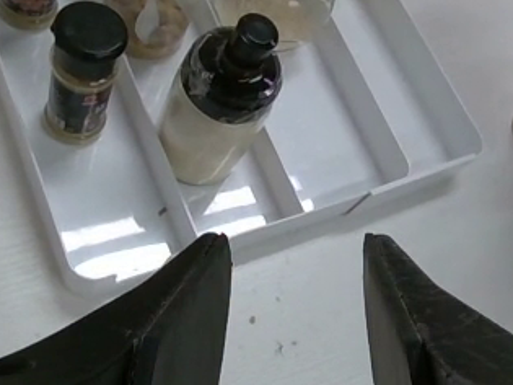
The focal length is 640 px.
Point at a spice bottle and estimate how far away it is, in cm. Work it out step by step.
Location: (227, 85)
Edges: (177, 77), (265, 119)
Apparent span = √((265 - 177)² + (119 - 77)²) = 98 px
Physical span ≈ 5.8 cm
Distance from the camera = focal length · physical span / apparent span = 640 · 5.8 / 98 = 37.9 cm
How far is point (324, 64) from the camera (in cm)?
55.6
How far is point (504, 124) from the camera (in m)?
0.630
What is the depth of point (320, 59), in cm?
55.8
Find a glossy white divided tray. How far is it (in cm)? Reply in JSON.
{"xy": [368, 121], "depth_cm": 53.2}
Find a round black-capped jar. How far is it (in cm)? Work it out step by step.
Location: (90, 31)
Edges: (53, 69), (115, 75)
Apparent span = √((115 - 53)² + (75 - 69)²) = 62 px
Physical span ≈ 3.4 cm
Distance from the camera = focal length · physical span / apparent span = 640 · 3.4 / 62 = 35.1 cm
